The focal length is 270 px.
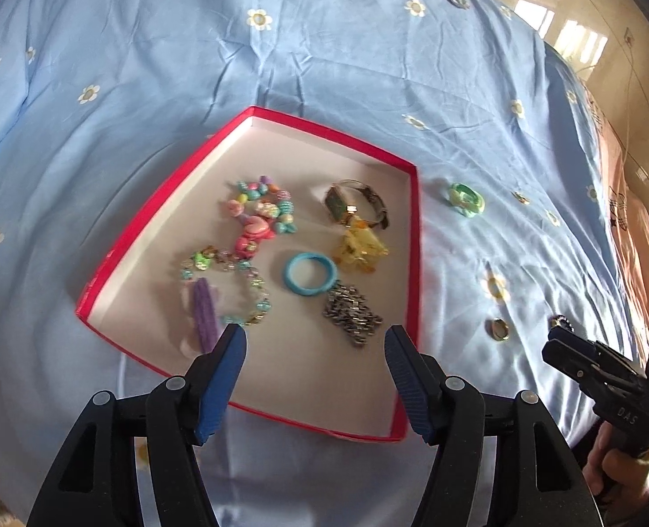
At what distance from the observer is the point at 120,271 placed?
0.517ft

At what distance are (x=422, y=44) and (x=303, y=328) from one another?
0.594 meters

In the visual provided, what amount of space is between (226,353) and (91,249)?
181 millimetres

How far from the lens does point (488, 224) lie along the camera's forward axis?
0.317 m

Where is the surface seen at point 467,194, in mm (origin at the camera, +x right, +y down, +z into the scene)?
(190, -91, 319)

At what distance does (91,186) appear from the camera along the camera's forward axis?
20.5 cm

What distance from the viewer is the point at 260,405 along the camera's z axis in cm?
14.9

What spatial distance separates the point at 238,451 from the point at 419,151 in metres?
0.393

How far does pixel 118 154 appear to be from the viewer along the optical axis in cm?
24.1

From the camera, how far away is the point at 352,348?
0.189 m

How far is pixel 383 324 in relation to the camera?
20.6 cm

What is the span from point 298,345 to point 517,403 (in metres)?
0.143

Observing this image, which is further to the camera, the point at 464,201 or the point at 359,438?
the point at 464,201

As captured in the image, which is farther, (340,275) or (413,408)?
(340,275)

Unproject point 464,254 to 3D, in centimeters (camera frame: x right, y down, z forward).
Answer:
(15.5, -0.9, 27.5)

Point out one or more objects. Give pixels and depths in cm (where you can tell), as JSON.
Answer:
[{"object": "blue ring", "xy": [310, 273]}, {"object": "watch", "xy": [357, 202]}, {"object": "metal chain", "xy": [351, 313]}, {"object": "purple hair tie", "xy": [205, 315]}, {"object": "red box", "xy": [410, 253], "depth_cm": 24.7}]

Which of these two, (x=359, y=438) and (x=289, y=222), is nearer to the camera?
(x=359, y=438)

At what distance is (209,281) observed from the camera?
186 millimetres
